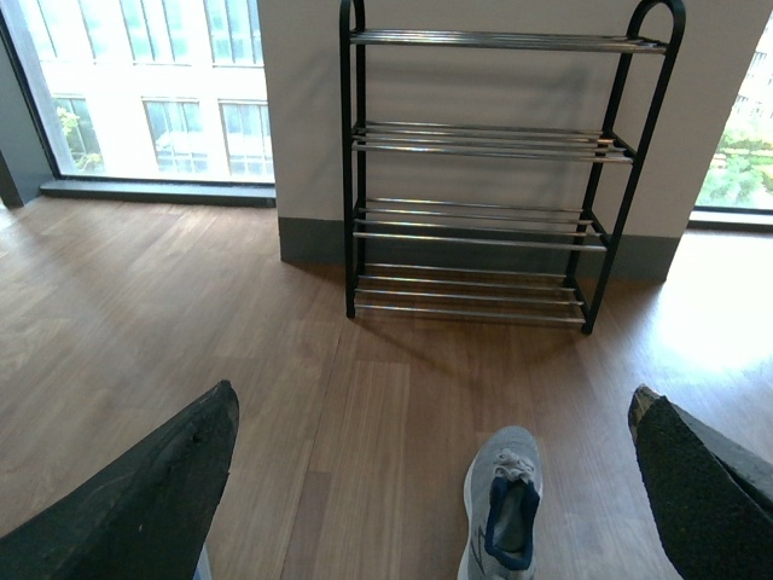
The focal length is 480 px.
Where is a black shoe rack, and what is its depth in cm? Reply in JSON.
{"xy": [551, 299], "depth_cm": 107.0}
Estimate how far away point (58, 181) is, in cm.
158.9
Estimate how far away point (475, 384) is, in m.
0.821
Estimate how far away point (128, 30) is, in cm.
148.4
